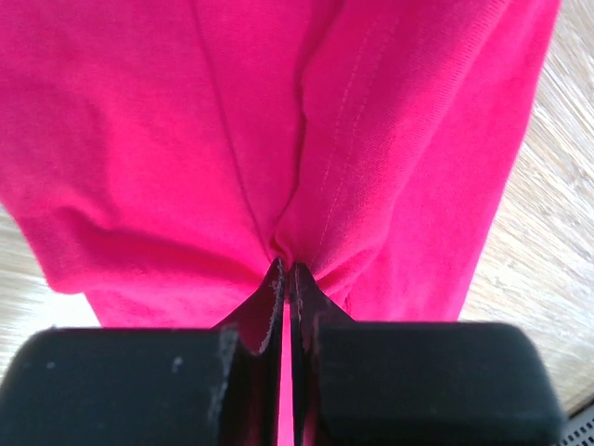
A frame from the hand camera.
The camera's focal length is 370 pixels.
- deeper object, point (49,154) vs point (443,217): point (443,217)
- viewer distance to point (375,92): 129 mm
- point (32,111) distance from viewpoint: 110 mm
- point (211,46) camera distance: 113 mm
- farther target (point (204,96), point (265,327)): point (204,96)
